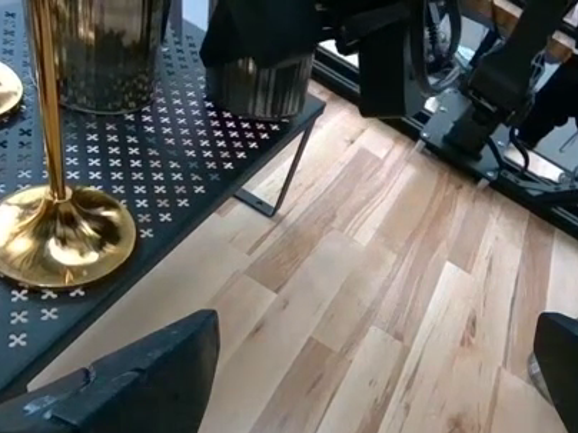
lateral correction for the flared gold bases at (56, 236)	Left
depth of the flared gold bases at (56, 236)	212 millimeters
